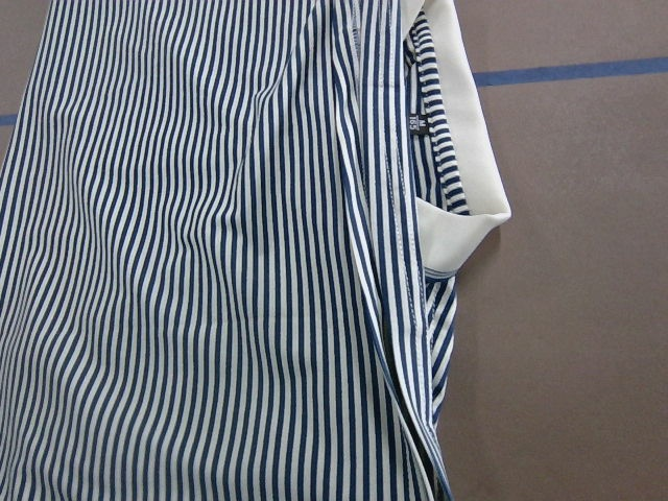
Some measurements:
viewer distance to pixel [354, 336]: 25.4 centimeters
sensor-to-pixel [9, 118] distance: 37.8 centimeters
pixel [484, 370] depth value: 23.9 centimeters
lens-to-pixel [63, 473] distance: 26.4 centimeters
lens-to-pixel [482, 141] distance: 27.2 centimeters
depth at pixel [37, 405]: 27.9 centimeters
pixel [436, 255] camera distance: 24.9 centimeters
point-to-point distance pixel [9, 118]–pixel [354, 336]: 32.9 centimeters
